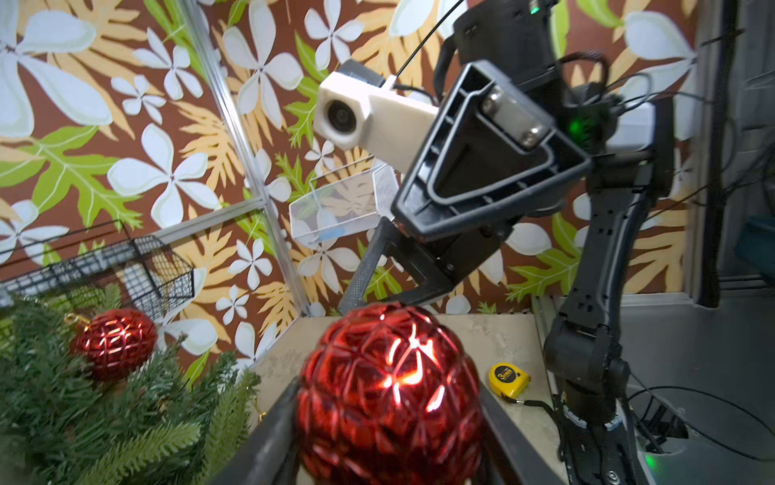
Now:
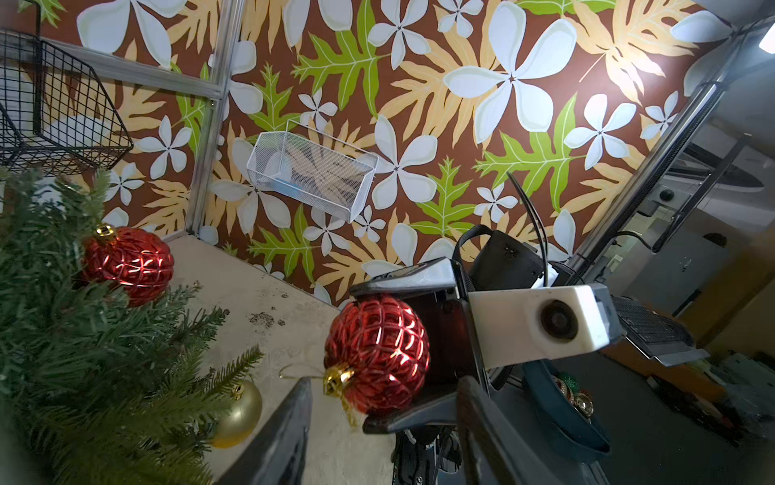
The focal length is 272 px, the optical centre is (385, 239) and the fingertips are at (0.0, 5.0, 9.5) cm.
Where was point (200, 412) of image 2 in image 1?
[164, 441]
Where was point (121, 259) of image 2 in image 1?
[92, 331]
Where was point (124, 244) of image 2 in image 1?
[95, 324]
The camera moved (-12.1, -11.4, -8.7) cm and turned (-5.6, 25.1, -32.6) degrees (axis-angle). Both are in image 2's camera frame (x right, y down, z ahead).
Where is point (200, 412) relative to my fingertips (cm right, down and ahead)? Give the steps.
Same point in image 1: (164, 441)
Lens distortion: small
With the camera's turn undone = (164, 441) rotated by (5.6, -25.1, 32.6) degrees = (-322, 244)
Shift in x = -322 - 200 = -522 px
Pixels from centre = -322 - 385 = -707 px
Depth = (focal length · move right - pixels from centre · move ahead) / shift = (272 · (-12.1) - (-707) · (-8.7)) / (-522) = (-3291.2 - 6150.9) / (-522) = -9442.1 / (-522) = 18.1 cm
Right of the camera ≈ -12.4 cm
Down from the camera ≈ 10.8 cm
Offset = (right, down, depth) - fingertips = (-12.4, 10.8, 18.1) - (0.0, 5.0, 9.5) = (-12.4, 5.8, 8.6) cm
Between the fingers? no
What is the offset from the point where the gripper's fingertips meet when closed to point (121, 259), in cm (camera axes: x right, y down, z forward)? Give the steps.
Same point in image 1: (92, 331)
Lens distortion: small
With the camera's turn undone = (92, 331) rotated by (5.6, -25.1, 32.6) degrees = (-474, -52)
Shift in x = -474 - 121 = -595 px
Pixels from centre = -474 - 385 = -859 px
Depth = (focal length · move right - pixels from centre · move ahead) / shift = (272 · (-12.1) - (-859) · (-8.7)) / (-595) = (-3291.2 - 7473.3) / (-595) = -10764.5 / (-595) = 18.1 cm
Right of the camera = (x - centre x) · depth / focal length = (121 - 385) · 18.1 / 272 = -17.6 cm
Down from the camera = (y - centre y) · depth / focal length = (259 - 239) · 18.1 / 272 = 1.3 cm
Offset = (right, down, depth) - fingertips = (-17.6, 1.3, 18.1) - (0.0, 5.0, 9.5) = (-17.6, -3.7, 8.6) cm
Between the fingers? no
